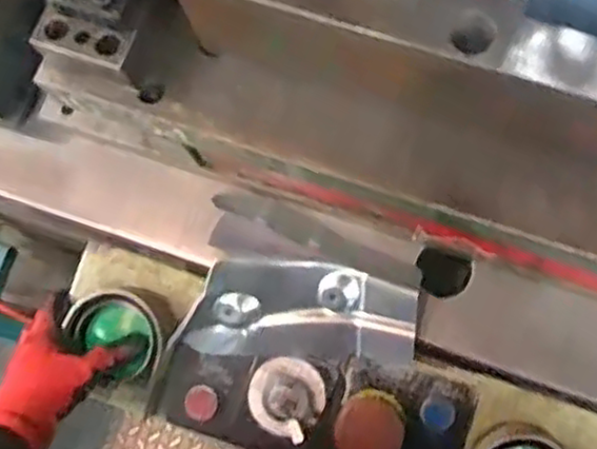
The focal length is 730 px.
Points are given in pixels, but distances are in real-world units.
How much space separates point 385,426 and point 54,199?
1.200 feet

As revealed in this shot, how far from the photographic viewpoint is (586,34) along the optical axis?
0.433m

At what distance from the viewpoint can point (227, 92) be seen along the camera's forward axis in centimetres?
54.8

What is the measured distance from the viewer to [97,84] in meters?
0.547

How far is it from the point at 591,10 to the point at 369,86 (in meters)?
0.160

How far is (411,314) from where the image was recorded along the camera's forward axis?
622mm

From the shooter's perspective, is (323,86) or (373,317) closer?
(323,86)

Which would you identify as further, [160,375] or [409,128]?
[160,375]

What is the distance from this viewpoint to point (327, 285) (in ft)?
2.071

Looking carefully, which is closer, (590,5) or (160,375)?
(590,5)

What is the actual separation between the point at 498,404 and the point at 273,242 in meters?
0.242

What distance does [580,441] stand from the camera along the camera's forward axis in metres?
0.606

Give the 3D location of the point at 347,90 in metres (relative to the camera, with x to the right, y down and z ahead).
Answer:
(0.036, -0.096, 0.520)

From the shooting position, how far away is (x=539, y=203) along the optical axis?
20.22 inches

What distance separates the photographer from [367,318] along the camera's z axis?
0.629 m

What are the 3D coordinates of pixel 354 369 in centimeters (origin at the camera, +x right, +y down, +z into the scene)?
(5.0, 12.8, 64.7)

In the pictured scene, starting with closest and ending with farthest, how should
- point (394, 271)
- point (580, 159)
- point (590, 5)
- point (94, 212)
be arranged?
point (590, 5) → point (580, 159) → point (394, 271) → point (94, 212)

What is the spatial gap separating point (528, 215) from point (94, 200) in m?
0.400

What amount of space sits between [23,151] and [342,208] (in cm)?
30.5

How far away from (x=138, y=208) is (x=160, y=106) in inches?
6.33

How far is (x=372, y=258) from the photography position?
62.9 centimetres

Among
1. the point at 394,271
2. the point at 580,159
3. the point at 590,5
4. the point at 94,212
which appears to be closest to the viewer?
the point at 590,5

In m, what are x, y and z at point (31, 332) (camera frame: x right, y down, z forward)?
(-0.219, 0.089, 0.639)
